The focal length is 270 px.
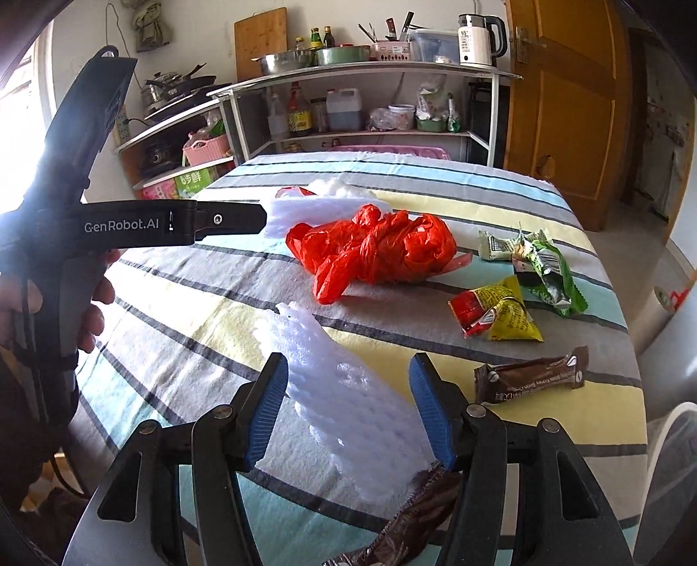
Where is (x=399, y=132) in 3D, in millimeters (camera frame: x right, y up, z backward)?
(245, 748, -1071)

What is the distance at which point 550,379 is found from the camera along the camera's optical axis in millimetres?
106

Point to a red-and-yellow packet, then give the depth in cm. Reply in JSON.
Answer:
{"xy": [497, 314], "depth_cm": 13.7}

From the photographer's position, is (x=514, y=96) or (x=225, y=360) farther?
(x=514, y=96)

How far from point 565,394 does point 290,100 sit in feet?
4.473

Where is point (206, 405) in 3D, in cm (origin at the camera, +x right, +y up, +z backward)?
(-8.4, -6.8, -13.4)

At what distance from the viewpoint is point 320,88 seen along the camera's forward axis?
1033mm

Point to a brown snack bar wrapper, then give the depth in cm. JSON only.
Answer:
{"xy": [532, 379], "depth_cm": 11.0}

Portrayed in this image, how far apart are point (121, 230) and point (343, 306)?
0.141 metres

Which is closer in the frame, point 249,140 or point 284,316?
point 284,316

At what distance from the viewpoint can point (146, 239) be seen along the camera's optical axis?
8.7cm

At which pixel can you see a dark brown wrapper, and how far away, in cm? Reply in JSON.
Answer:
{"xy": [418, 505], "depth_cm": 7.9}

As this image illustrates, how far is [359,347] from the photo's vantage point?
0.157 metres

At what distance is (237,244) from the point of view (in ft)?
0.839

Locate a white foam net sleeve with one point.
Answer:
[344, 392]

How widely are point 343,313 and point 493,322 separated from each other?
0.313 feet

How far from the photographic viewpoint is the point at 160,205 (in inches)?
3.46

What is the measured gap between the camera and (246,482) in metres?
0.103

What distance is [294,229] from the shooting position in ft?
0.643

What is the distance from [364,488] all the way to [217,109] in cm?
122.7
